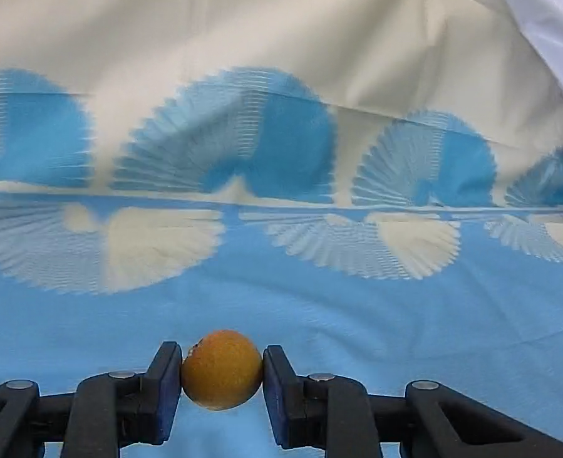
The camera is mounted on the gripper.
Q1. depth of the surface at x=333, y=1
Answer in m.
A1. 0.527m

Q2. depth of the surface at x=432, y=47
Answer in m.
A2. 0.596m

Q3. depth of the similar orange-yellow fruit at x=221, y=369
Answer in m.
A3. 0.121m

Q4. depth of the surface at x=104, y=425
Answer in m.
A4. 0.072m

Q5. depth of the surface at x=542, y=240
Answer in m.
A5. 0.594m

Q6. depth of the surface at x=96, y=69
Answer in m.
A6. 0.472m

